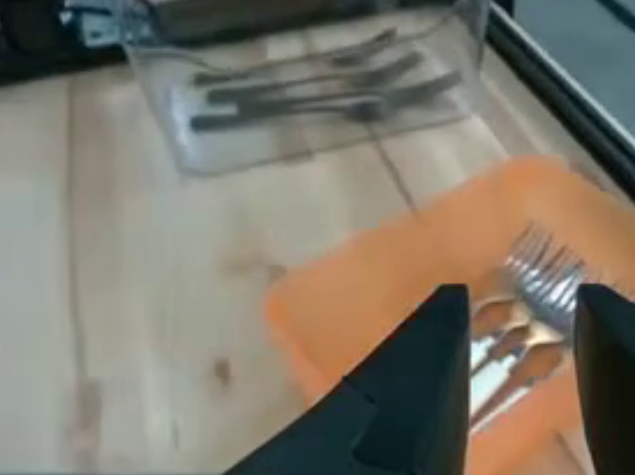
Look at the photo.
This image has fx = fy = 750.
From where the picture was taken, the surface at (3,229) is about 53 cm away.
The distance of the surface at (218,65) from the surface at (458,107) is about 21 cm.
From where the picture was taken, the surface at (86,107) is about 64 cm away.
